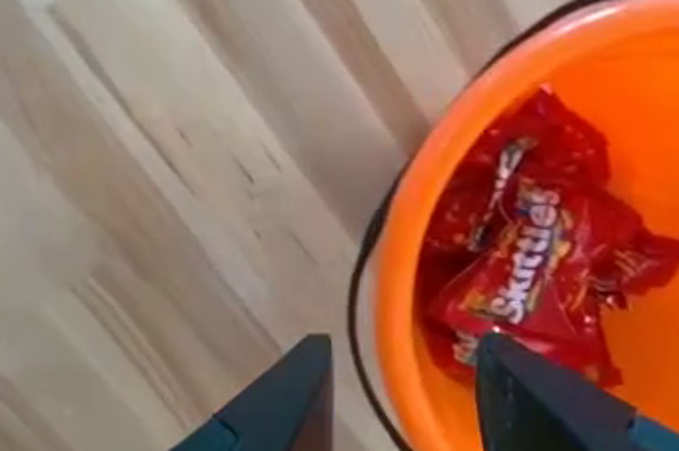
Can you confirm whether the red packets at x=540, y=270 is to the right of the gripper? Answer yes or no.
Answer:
Yes.
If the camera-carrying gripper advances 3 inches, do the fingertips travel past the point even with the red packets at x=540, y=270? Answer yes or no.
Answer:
No.
